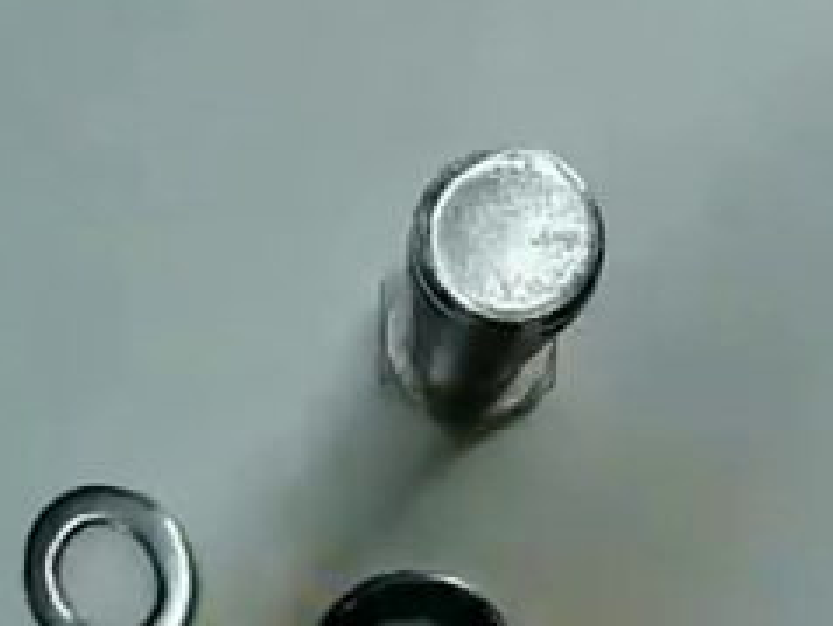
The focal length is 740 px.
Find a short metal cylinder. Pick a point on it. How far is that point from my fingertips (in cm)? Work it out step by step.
Where the fingertips would meet: at (388, 616), depth: about 12.4 cm
Short metal cylinder: at (509, 229), depth: about 6.9 cm
Ahead = object depth - fingertip depth = 6.9 - 12.4 = -5.5 cm
Right of the fingertips: about 1.3 cm
Down from the fingertips: about -6.0 cm
Straight-line distance = sqrt(ahead^2 + right^2 + down^2) = sqrt((-5.5)^2 + 1.3^2 + (-6.0)^2) = 8.2 cm
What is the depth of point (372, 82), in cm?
14.6
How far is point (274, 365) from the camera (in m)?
0.136
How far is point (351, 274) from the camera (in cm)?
13.9
